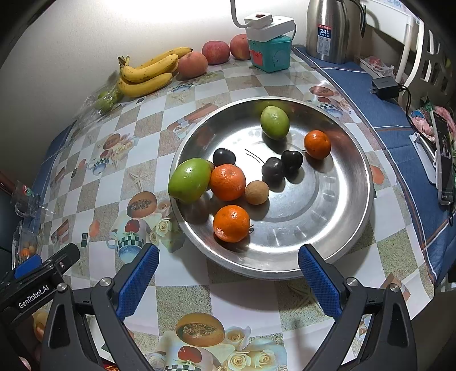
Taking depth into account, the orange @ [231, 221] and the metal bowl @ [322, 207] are 4in apart.
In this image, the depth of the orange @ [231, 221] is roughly 6in.
